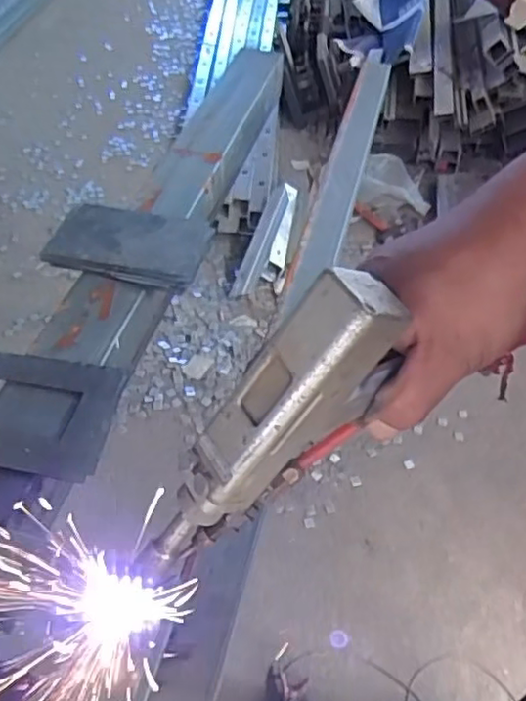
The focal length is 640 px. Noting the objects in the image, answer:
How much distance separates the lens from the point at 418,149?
2283 millimetres

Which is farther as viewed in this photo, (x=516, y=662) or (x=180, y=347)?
(x=180, y=347)

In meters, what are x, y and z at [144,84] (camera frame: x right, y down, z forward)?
(-0.480, -1.074, 2.582)

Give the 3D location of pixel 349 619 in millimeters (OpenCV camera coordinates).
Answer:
(166, 515, 1220)

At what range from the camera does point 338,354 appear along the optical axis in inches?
10.28

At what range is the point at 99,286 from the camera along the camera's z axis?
0.69 meters

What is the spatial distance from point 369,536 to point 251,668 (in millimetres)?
349

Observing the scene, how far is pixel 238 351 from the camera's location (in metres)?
1.69

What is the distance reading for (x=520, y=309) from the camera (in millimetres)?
284

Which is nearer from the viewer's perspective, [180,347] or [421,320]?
[421,320]

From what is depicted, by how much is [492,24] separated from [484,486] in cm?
158.5

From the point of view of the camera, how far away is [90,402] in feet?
1.91

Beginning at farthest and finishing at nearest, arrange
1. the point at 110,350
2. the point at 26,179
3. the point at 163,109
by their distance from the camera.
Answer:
1. the point at 163,109
2. the point at 26,179
3. the point at 110,350

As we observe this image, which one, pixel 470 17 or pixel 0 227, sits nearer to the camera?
pixel 0 227

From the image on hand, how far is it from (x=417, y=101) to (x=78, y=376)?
2017 mm

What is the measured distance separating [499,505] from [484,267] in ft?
4.14

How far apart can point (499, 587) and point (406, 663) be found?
26.9 centimetres

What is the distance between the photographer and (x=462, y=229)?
29.5 centimetres

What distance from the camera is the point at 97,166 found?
2.25 meters

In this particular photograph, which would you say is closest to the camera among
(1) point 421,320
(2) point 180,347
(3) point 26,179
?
(1) point 421,320

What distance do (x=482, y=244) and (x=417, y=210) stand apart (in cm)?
194.0

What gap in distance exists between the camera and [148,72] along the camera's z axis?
2.65 m

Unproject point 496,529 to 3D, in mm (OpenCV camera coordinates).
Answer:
(496, 381, 1362)
